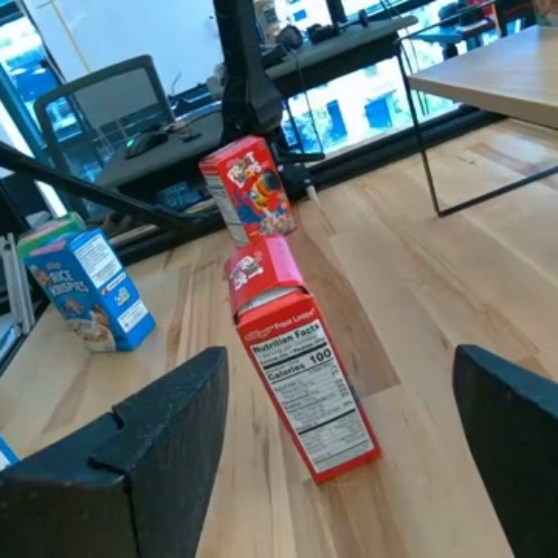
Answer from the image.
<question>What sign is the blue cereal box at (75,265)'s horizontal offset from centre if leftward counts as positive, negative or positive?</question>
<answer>Positive</answer>
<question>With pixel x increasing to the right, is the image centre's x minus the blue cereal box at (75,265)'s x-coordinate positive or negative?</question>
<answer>Positive</answer>
